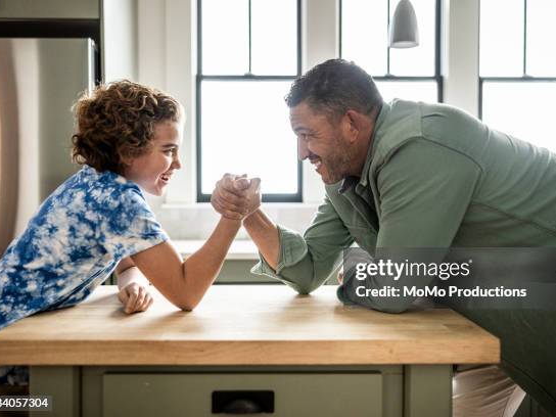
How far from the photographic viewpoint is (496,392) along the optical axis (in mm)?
1638

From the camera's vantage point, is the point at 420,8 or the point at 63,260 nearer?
the point at 63,260

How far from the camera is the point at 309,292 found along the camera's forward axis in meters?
1.47

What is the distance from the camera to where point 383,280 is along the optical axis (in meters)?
1.20

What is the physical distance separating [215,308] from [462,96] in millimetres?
3068

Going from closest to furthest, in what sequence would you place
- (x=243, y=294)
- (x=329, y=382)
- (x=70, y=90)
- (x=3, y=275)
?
(x=329, y=382) → (x=3, y=275) → (x=243, y=294) → (x=70, y=90)

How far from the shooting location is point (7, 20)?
115 inches

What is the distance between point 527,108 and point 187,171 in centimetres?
243

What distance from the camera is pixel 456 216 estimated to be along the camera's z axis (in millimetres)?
1219

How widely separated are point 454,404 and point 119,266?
1104mm

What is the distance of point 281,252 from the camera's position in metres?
1.49

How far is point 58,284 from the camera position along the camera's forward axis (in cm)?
120

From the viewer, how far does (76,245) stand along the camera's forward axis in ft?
3.89

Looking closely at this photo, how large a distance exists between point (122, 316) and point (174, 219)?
258 centimetres

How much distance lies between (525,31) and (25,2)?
3.25 meters

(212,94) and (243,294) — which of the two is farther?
(212,94)

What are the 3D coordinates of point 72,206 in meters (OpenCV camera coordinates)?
(-0.43, 0.00, 1.19)

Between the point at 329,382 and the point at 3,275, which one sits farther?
the point at 3,275

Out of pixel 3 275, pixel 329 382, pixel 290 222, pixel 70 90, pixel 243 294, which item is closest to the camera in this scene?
pixel 329 382

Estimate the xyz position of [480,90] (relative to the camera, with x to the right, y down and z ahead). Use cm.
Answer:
(142, -82, 388)

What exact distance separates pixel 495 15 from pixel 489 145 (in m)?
3.04

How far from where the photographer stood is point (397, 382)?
100 centimetres

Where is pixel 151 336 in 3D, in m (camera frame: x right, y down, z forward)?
(-0.22, 0.22, 0.99)
